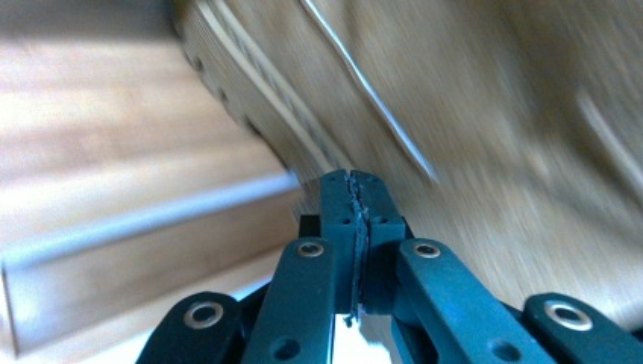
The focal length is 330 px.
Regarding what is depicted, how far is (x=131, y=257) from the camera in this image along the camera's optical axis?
267 mm

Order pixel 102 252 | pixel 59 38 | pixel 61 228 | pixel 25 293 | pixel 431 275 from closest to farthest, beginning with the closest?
pixel 431 275
pixel 61 228
pixel 59 38
pixel 25 293
pixel 102 252

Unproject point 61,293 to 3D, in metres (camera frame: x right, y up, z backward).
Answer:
(-0.187, -0.080, -0.235)

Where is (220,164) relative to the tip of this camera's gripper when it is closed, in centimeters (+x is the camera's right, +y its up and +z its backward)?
(-4.9, 1.4, -1.5)

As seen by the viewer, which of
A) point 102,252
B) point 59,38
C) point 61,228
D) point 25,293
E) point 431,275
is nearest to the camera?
point 431,275

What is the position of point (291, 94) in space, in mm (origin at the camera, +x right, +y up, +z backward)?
(-12, 35, -132)

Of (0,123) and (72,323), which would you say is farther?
(72,323)

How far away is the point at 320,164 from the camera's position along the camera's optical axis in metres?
0.138

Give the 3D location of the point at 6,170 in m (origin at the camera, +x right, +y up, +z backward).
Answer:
(-0.094, 0.004, -0.098)

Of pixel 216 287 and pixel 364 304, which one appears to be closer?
pixel 364 304

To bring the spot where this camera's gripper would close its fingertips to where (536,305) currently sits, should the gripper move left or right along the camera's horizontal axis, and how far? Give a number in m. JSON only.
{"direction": "right", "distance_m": 0.029}

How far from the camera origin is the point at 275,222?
34.2 cm

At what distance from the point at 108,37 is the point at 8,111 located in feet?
0.188

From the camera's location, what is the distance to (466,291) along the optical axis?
0.196 feet

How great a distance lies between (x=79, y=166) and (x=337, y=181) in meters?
0.085

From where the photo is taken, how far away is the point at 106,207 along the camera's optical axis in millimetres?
102

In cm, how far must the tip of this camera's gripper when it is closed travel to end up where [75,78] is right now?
11.7

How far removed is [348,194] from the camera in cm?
9.5

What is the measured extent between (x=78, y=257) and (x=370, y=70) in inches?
10.56

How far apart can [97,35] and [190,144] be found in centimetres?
7.2

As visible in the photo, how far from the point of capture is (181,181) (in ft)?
0.384

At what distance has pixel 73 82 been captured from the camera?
0.126 meters

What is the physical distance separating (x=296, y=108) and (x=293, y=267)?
3.20 inches

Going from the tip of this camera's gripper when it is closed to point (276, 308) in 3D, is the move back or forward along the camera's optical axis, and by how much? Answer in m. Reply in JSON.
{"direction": "back", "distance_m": 0.058}

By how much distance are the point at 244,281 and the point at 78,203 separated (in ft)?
0.690

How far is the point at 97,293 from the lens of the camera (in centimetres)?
24.3

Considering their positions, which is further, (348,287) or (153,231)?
(153,231)
